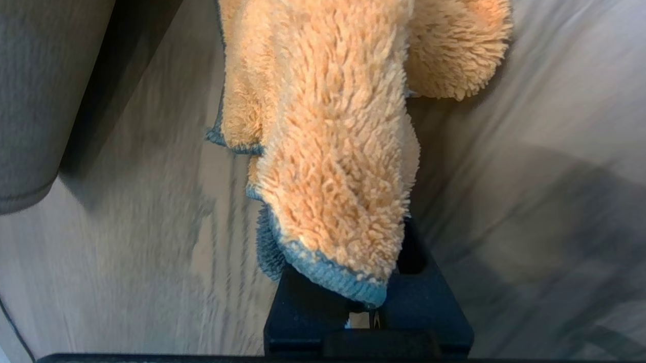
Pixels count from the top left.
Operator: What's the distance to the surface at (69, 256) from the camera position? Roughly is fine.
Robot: 282 millimeters
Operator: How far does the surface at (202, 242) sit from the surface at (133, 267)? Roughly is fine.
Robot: 85 millimeters
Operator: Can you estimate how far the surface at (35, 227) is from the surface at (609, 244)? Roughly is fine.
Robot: 411 millimeters
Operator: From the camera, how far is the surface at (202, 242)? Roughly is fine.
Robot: 187 millimeters
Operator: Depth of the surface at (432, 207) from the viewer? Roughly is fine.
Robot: 116 millimeters
